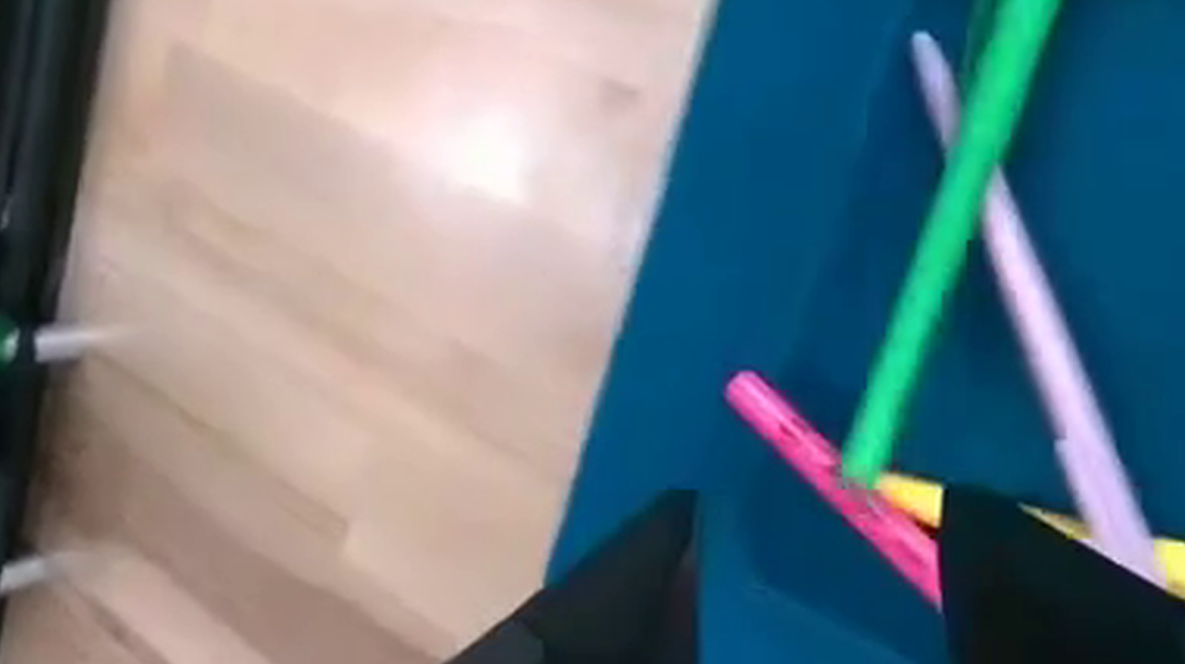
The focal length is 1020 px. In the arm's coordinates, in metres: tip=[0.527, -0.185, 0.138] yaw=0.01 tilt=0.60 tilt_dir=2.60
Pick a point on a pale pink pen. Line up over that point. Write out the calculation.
Pale pink pen: at (1096, 475)
Where the gripper would land: (1080, 414)
Gap right in the image: about 0.004 m
Gap up in the image: about -0.012 m
Image right, in the arm's axes = (cos(yaw), sin(yaw)) = (cos(0.01), sin(0.01)) = (1.000, 0.010)
Image up, in the arm's axes = (-sin(yaw), cos(yaw)) = (-0.010, 1.000)
Move = gap right * image right + gap up * image up = 0.004 * (1.000, 0.010) + (-0.012) * (-0.010, 1.000) = (0.004, -0.012) m
Goal = tip + move = (0.527, -0.185) + (0.004, -0.012) = (0.531, -0.197) m
Distance to move = sqrt(0.004^2 + (-0.012)^2) = 0.013 m
Already lined up (within 0.02 m)? 0.013 < 0.02, so yes
